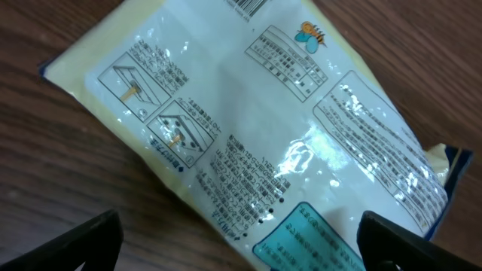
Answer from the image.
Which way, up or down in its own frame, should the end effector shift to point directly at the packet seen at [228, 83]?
up
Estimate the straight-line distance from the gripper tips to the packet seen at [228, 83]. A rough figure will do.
7 centimeters
